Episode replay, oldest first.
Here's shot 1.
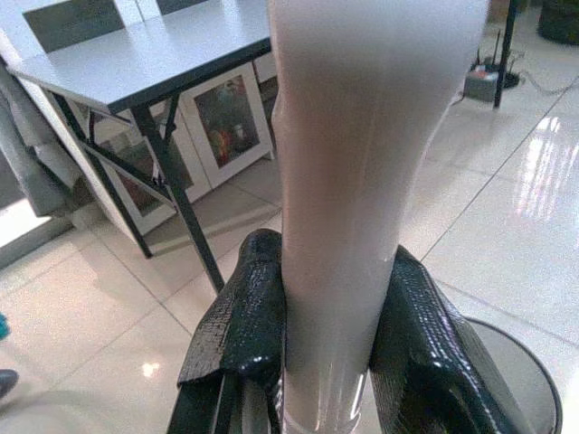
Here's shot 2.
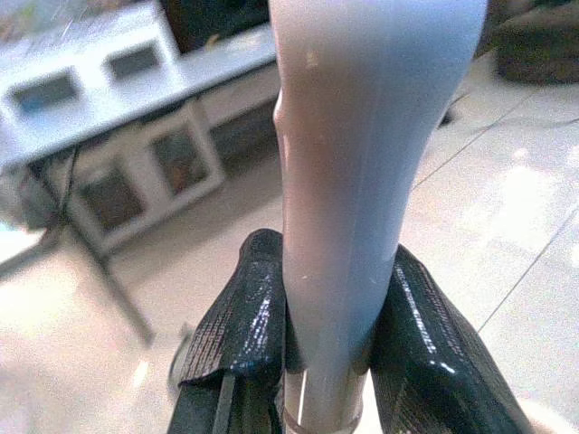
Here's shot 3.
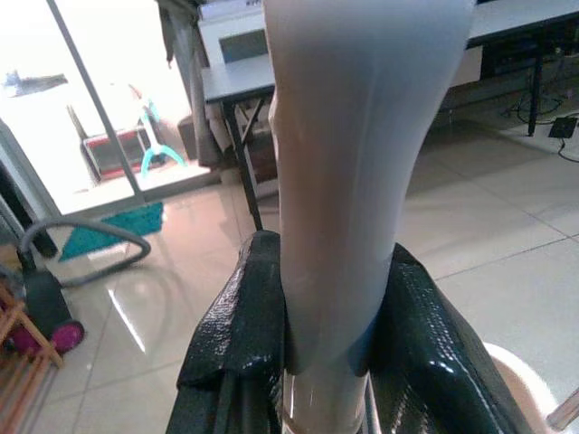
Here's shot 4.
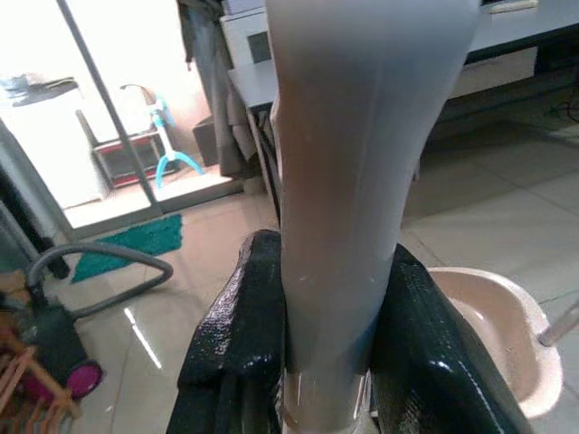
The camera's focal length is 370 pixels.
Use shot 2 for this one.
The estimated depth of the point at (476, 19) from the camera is 0.054 m.
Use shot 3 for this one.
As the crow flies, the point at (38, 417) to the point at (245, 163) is 0.878 m.
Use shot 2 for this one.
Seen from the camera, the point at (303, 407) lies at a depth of 0.083 m.
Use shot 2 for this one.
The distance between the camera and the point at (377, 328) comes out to 0.071 m.
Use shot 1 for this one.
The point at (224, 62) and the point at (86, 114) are 0.566 m apart.
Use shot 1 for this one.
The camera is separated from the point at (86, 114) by 0.972 m.
